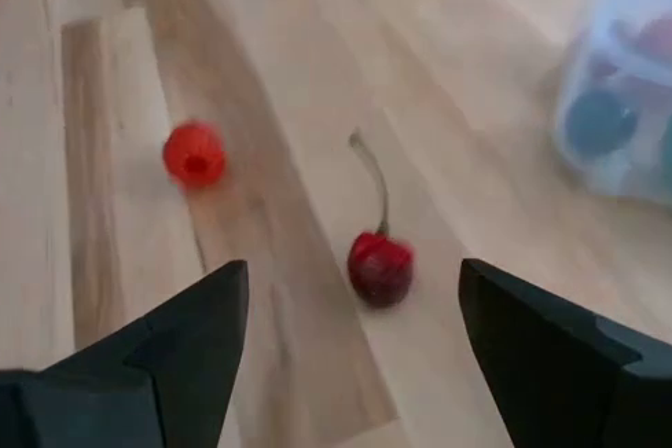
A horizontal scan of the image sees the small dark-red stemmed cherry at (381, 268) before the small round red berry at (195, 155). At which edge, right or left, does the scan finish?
left
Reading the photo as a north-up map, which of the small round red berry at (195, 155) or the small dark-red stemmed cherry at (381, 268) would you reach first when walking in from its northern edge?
the small round red berry
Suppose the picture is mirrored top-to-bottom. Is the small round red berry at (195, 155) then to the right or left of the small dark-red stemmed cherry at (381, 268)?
left
